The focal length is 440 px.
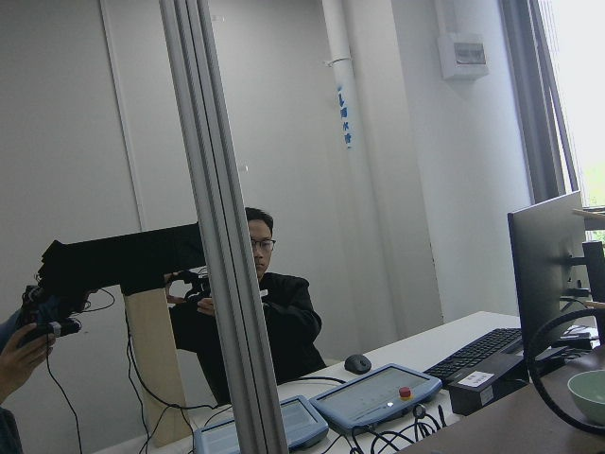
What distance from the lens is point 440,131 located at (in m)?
2.457

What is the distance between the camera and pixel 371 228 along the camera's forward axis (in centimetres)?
263.0

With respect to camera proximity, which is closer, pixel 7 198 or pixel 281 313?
pixel 281 313

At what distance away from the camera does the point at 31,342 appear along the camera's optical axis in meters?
1.115

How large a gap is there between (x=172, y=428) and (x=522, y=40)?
2.913 m

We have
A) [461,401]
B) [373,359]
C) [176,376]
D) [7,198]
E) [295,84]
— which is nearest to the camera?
[461,401]

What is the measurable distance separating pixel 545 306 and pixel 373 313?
1785 millimetres

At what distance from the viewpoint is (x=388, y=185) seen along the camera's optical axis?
100.30 inches

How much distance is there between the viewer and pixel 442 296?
2425 millimetres

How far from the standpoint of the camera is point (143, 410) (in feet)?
3.610

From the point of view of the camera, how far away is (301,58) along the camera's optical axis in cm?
270.7

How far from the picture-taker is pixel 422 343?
4.882ft

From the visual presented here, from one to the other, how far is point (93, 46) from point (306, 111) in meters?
1.216

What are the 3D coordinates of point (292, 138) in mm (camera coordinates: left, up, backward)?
(63, 553, -2672)

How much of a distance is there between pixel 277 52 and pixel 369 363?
198.1 centimetres

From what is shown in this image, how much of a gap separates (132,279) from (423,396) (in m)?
0.764

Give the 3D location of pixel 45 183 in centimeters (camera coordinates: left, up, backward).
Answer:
(127.2, 23.0, -217.2)

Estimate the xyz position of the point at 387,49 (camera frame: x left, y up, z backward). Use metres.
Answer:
(-0.454, 0.972, -2.376)

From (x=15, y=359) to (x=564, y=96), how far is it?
3.213 metres

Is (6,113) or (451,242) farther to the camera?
(451,242)

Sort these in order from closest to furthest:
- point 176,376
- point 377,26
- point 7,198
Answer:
point 176,376
point 7,198
point 377,26

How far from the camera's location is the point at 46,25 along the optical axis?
7.176 ft

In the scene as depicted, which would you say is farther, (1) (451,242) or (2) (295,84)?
(2) (295,84)
